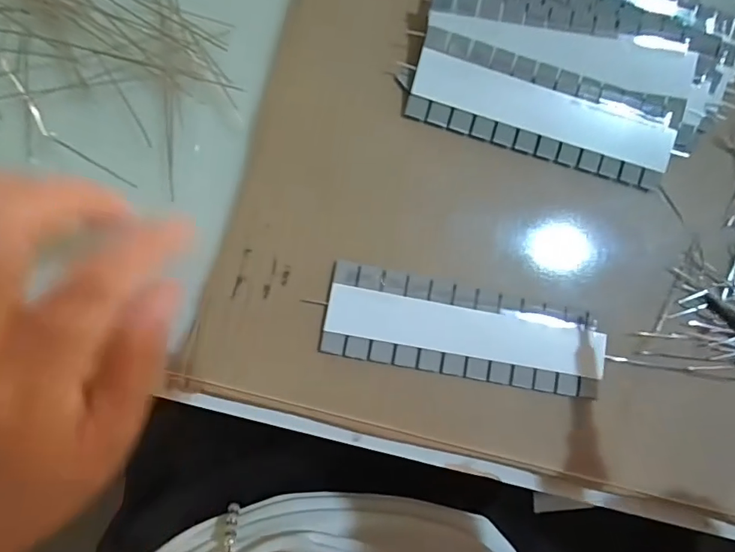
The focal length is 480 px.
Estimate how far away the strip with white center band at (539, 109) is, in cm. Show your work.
Edge pixels: (412, 78), (668, 163)
Actual span ≈ 12.5 cm
Apparent span = sqrt((668 - 412)^2 + (163 - 78)^2) = 270 px
Depth = focal length * actual span / apparent span = 480 * 12.5 / 270 = 22.2 cm
